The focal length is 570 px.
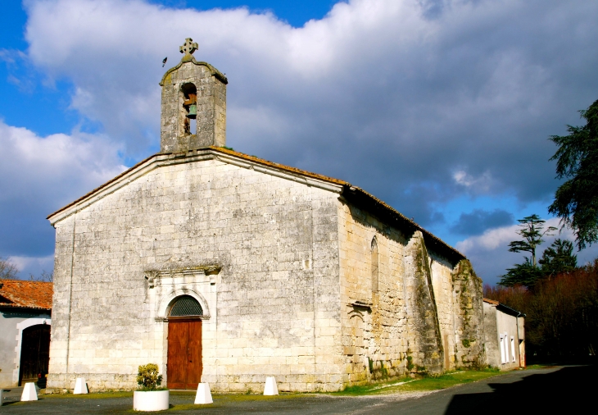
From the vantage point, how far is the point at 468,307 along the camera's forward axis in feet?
92.1

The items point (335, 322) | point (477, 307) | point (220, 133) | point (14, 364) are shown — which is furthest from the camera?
point (477, 307)

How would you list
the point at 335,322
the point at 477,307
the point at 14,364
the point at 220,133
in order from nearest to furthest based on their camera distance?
the point at 335,322 → the point at 220,133 → the point at 14,364 → the point at 477,307

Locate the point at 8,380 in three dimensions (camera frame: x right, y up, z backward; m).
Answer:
(-11.83, -7.06, -23.36)

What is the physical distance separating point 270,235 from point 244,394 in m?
4.52

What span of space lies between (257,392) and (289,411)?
4378 mm

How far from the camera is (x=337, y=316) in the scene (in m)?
15.6

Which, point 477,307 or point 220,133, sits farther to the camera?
point 477,307

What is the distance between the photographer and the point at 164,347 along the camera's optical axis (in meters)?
17.7

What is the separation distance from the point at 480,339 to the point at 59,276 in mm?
19027

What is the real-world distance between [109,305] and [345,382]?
8287 mm

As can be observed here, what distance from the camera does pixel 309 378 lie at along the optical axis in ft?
51.0

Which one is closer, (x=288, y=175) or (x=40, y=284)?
(x=288, y=175)

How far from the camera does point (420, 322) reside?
20.9 m

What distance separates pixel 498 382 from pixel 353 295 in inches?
259

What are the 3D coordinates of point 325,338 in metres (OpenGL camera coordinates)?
(0.72, -3.55, -15.58)

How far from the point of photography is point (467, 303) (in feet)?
92.7

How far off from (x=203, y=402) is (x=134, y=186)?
27.6 ft

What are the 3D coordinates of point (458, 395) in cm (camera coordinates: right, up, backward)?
(401, -474, -1445)

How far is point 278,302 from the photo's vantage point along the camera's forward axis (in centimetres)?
1634

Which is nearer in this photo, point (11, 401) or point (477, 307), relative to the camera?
point (11, 401)

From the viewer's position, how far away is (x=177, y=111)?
62.6 feet

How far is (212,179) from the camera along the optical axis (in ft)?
59.7
